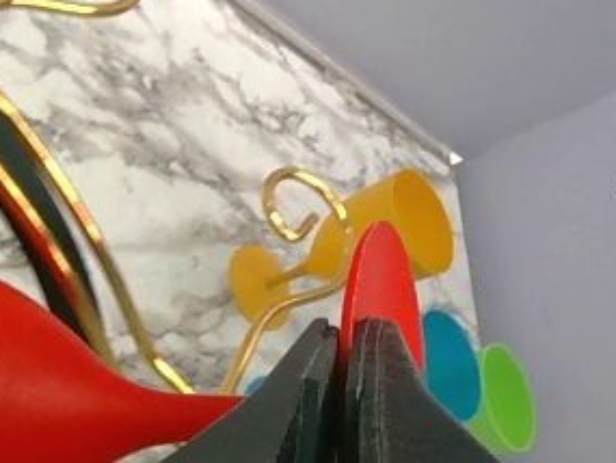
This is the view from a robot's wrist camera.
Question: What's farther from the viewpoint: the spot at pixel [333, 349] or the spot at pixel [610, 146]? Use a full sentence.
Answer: Of the spot at pixel [333, 349] and the spot at pixel [610, 146], the one farther from the camera is the spot at pixel [610, 146].

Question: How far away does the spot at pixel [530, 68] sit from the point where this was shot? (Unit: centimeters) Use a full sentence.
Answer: In camera coordinates, the spot at pixel [530, 68] has a depth of 99.7 centimetres.

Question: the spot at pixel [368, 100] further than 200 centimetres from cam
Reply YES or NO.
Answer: NO

